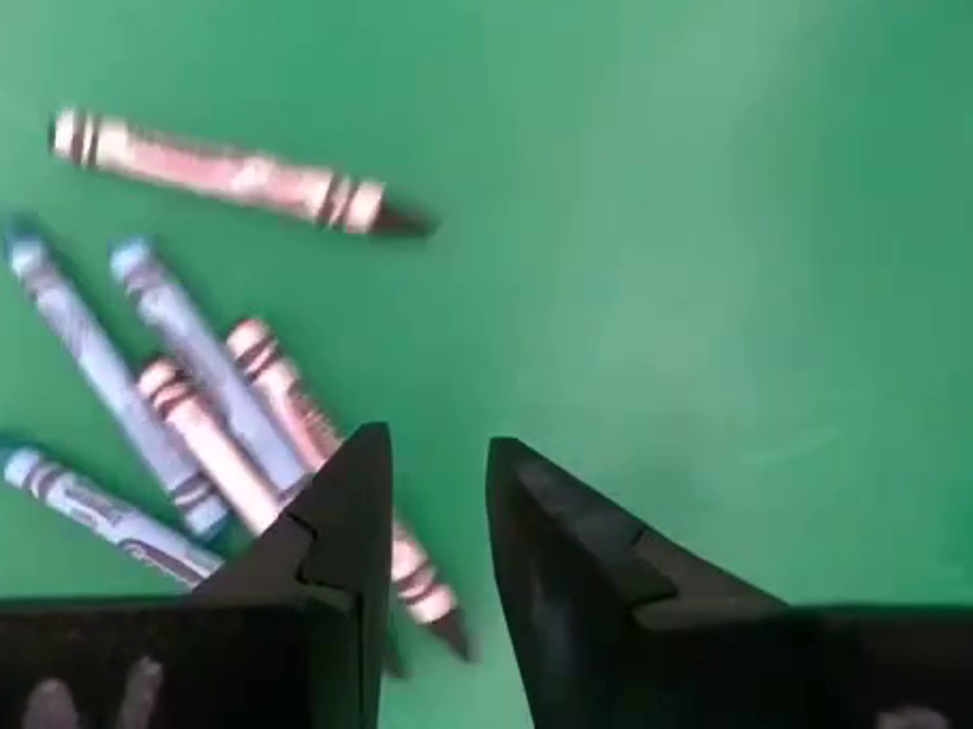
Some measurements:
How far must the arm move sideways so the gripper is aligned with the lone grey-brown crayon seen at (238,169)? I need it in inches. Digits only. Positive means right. -1.8
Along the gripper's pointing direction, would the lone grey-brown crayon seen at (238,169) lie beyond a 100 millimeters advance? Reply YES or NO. NO.
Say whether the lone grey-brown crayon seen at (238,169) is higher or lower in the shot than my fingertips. Higher.
